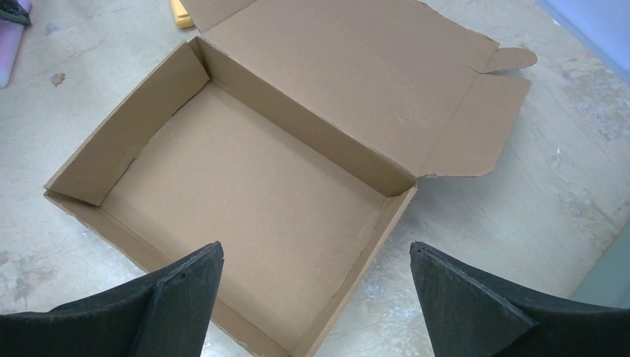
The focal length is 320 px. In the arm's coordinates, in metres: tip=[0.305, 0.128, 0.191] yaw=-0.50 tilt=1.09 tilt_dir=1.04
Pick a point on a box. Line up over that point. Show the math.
Box: pixel (327, 100)
Spot straight below the gripper: (307, 258)
Offset right in the picture: about 0.016 m
Offset up in the picture: about 0.144 m
Picture right, in the arm's axes = (cos(yaw), sin(yaw)) = (cos(-0.50), sin(-0.50)) = (0.878, -0.479)
Picture up, in the arm's axes = (-sin(yaw), cos(yaw)) = (0.479, 0.878)
Move = offset right * picture right + offset up * picture up = 0.016 * (0.878, -0.479) + 0.144 * (0.479, 0.878) = (0.083, 0.119) m
New position = tip + move = (0.305, 0.128) + (0.083, 0.119) = (0.388, 0.247) m
Distance to move = sqrt(0.083^2 + 0.119^2) = 0.145 m
Lined up to begin with (within 0.02 m)? 0.145 >= 0.02, so no
